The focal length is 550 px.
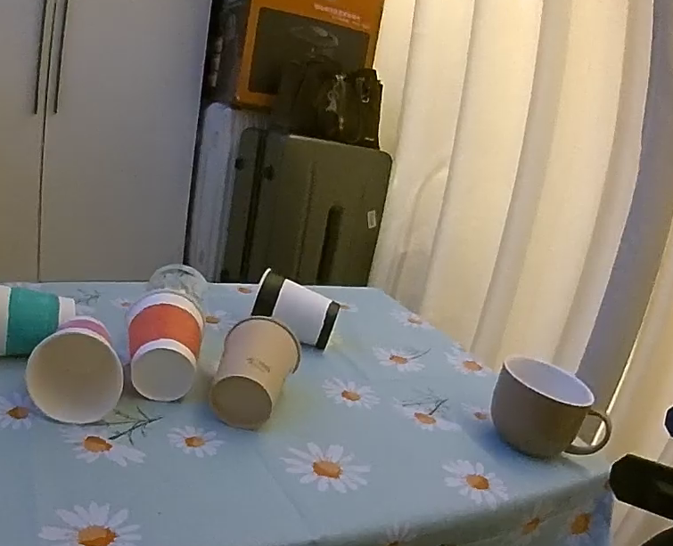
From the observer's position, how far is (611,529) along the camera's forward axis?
48.5 cm

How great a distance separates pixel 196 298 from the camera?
52.3 centimetres

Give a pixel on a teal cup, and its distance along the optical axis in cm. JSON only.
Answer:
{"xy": [19, 318], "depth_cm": 42.6}

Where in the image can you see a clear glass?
(177, 278)

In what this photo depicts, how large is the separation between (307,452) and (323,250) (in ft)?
3.765

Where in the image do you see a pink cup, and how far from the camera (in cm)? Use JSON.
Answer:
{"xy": [77, 374], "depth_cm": 37.0}

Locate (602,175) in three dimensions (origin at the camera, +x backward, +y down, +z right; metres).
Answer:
(-1.023, -0.222, 0.545)

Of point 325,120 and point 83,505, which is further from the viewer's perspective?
point 325,120

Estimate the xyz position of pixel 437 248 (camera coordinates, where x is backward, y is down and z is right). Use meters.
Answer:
(-1.429, -0.071, 0.263)

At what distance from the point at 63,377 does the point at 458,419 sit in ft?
1.212

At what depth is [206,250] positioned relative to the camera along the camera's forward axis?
1794 millimetres

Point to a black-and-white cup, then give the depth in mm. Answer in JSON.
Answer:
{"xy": [298, 309], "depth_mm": 597}

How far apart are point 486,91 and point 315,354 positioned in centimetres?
96.5

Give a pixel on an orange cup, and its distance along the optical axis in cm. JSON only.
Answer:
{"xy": [166, 345], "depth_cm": 42.1}

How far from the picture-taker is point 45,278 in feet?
5.460

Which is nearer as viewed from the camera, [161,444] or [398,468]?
[161,444]

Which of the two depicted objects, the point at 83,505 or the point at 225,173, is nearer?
the point at 83,505

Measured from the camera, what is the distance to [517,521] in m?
0.420

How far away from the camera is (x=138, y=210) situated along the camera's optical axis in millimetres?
1767

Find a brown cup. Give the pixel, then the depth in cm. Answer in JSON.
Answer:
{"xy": [255, 371], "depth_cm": 41.6}

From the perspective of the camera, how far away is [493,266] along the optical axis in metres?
1.275

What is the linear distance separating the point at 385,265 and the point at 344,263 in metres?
0.119

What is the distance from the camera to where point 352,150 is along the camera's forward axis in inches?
58.75
